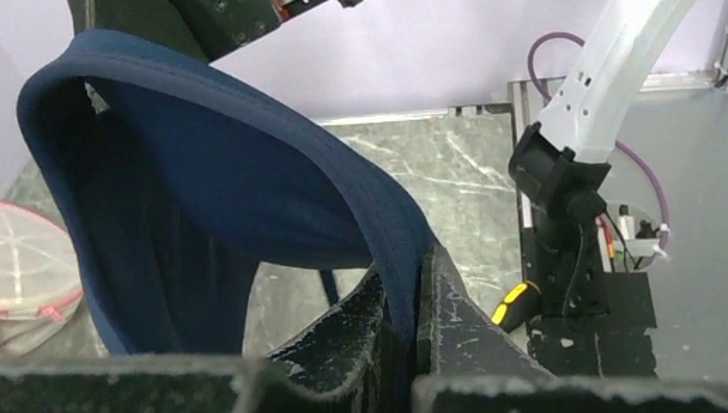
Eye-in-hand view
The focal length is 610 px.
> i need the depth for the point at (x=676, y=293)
The camera is 58.1 cm from the point at (x=676, y=293).
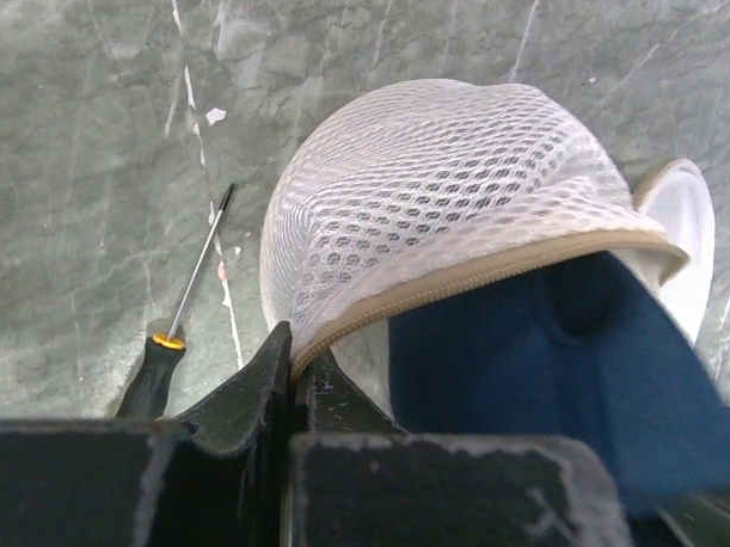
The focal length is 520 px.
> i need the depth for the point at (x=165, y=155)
The camera is 21.6 cm from the point at (x=165, y=155).
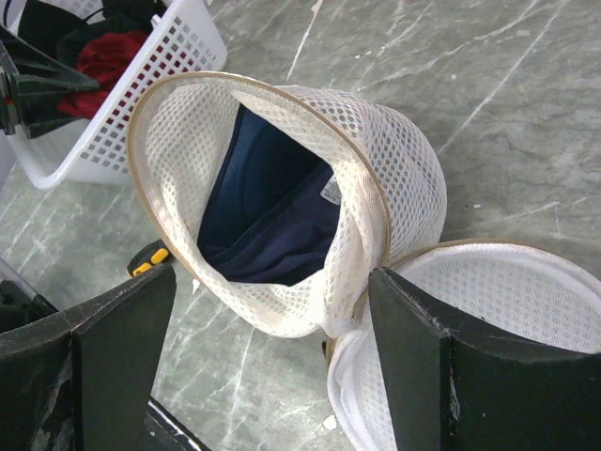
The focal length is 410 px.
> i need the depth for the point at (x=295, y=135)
The camera is 22.7 cm from the point at (x=295, y=135).
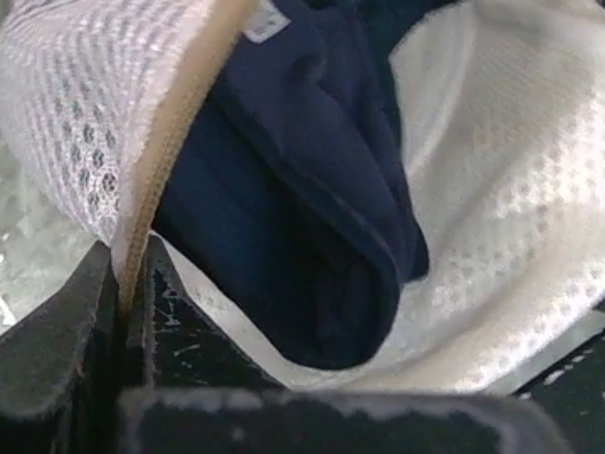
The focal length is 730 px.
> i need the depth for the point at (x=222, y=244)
The camera is 19.1 cm from the point at (x=222, y=244).
